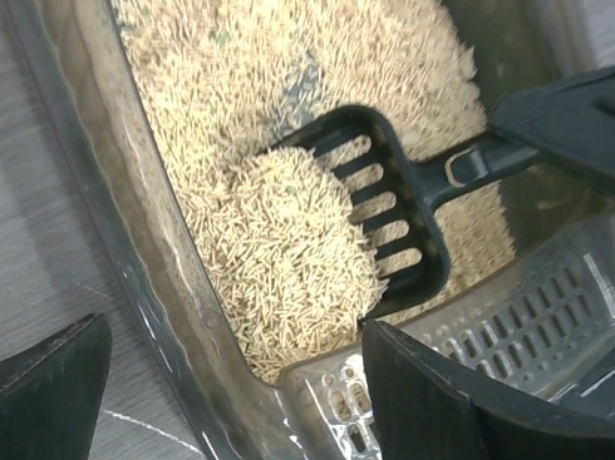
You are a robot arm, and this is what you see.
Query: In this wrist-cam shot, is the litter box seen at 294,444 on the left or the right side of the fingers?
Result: right
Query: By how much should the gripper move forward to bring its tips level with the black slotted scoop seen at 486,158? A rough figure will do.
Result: 9 cm
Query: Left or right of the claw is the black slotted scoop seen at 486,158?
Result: right
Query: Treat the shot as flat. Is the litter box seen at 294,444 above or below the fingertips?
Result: below
